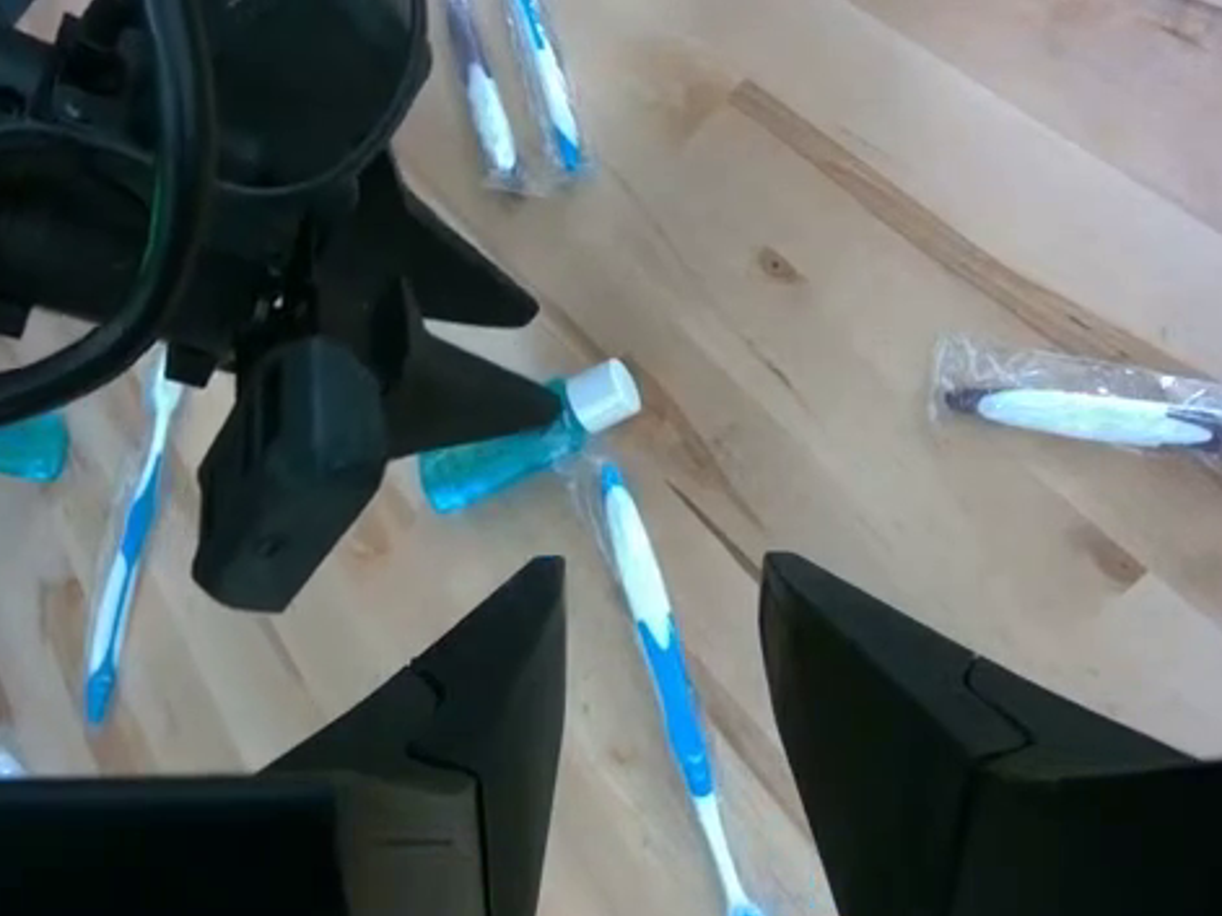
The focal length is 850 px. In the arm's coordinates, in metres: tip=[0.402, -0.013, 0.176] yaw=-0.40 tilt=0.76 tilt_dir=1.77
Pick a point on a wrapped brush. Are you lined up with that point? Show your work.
Wrapped brush: at (1148, 408)
Where the gripper would land if lowered vertically: (905, 639)
Gap right in the image ≈ 0.074 m
Gap up in the image ≈ 0.065 m
Image right, in the arm's axes = (cos(yaw), sin(yaw)) = (cos(-0.40), sin(-0.40)) = (0.921, -0.389)
Image up, in the arm's axes = (-sin(yaw), cos(yaw)) = (0.389, 0.921)
Move = gap right * image right + gap up * image up = 0.074 * (0.921, -0.389) + 0.065 * (0.389, 0.921) = (0.093, 0.031) m
New position = tip + move = (0.402, -0.013) + (0.093, 0.031) = (0.495, 0.018) m
Distance to move = sqrt(0.093^2 + 0.031^2) = 0.098 m
Lined up (within 0.02 m)? 0.098 >= 0.02, so no
